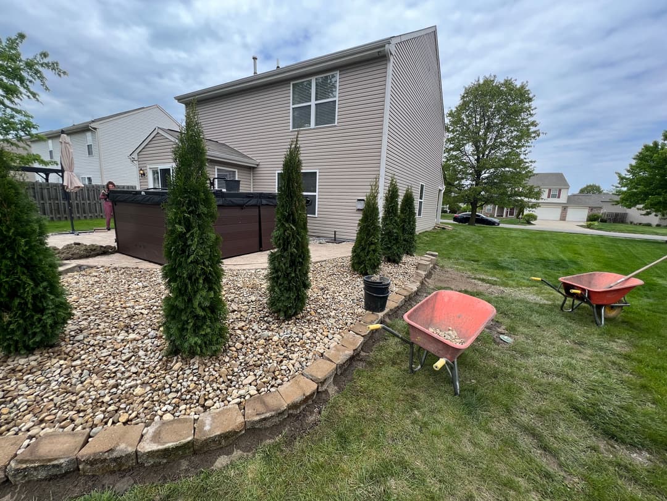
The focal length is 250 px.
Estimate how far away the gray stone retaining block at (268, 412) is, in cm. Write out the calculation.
Edge pixels: (244, 410), (287, 410)
Physical span: about 30.7 cm
Apparent span = 287 - 244 = 43 px
Distance from the camera = focal length * physical span / apparent span = 250 * 30.7 / 43 = 178.5 cm
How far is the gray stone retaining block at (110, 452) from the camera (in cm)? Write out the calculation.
Edge pixels: (78, 454), (139, 442)
Physical span: about 35.6 cm
Apparent span = sqrt((139 - 78)^2 + (454 - 442)^2) = 62 px
Distance from the camera = focal length * physical span / apparent span = 250 * 35.6 / 62 = 143.5 cm
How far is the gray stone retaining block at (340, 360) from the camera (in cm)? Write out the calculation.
Edge pixels: (336, 367), (352, 352)
Physical span: about 21.8 cm
Apparent span = sqrt((352 - 336)^2 + (367 - 352)^2) = 22 px
Distance from the camera = focal length * physical span / apparent span = 250 * 21.8 / 22 = 247.7 cm
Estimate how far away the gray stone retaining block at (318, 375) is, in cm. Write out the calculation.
Edge pixels: (333, 362), (313, 381)
Physical span: about 24.0 cm
Apparent span = sqrt((333 - 313)^2 + (381 - 362)^2) = 28 px
Distance from the camera = focal length * physical span / apparent span = 250 * 24.0 / 28 = 214.3 cm
